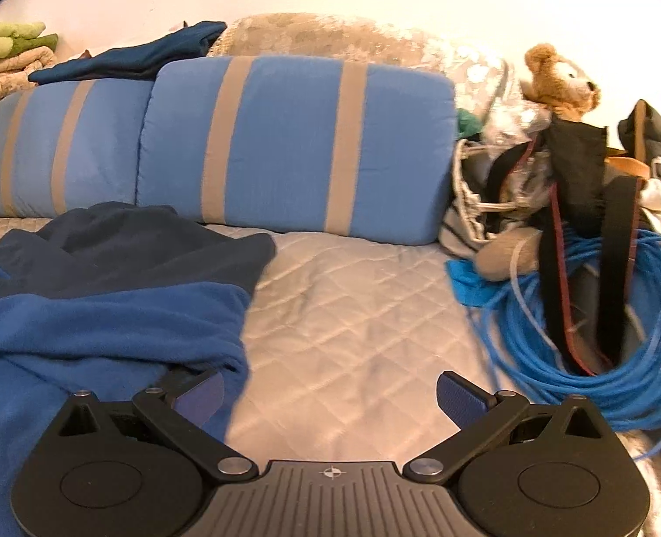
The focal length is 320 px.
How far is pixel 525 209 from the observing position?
0.45 meters

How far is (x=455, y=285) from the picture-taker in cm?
45.3

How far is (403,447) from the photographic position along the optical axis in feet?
0.72

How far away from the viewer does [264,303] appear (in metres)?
0.37

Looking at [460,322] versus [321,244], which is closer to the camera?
[460,322]

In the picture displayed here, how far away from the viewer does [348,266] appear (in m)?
0.45

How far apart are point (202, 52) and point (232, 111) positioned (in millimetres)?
183

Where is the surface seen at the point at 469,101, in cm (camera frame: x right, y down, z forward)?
(29.6, -36.7, 60.2)

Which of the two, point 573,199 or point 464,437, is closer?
point 464,437

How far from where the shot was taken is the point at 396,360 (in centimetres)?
30.9

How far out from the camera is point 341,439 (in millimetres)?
222

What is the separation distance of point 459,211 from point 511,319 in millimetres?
200

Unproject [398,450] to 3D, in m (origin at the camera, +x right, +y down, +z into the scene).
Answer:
(0.051, 0.136, 0.218)

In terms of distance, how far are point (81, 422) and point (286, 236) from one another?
0.45 m

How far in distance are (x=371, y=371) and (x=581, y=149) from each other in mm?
491

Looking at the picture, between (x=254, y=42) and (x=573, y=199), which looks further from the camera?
(x=254, y=42)

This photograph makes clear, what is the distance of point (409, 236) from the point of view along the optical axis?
54.9cm

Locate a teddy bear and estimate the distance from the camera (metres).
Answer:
(558, 80), 0.563 metres
